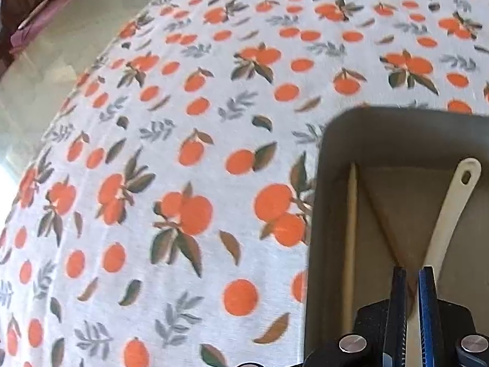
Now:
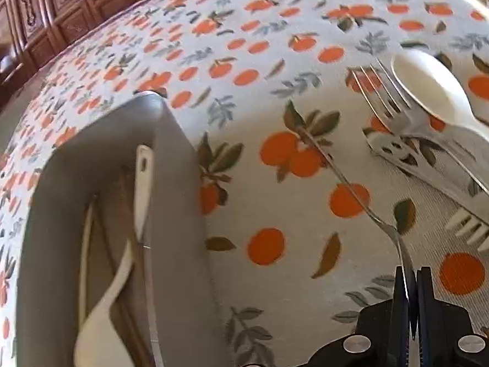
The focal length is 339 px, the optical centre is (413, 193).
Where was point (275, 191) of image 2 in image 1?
out of view
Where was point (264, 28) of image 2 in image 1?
out of view
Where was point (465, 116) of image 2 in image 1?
out of view
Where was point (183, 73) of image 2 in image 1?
[449, 74]
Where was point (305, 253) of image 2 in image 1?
out of view
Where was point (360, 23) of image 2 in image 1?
out of view
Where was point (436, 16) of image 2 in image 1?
out of view
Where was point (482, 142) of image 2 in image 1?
out of view
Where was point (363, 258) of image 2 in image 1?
out of view
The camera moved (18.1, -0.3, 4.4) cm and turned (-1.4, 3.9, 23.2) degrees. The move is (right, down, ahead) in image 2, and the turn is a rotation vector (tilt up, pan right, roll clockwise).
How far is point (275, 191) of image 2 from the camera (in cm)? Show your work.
Same point in image 1: out of view, so can't triangulate
Depth ≈ 17.5 cm
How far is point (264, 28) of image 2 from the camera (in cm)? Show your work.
Same point in image 1: out of view, so can't triangulate
Depth ≈ 27.7 cm
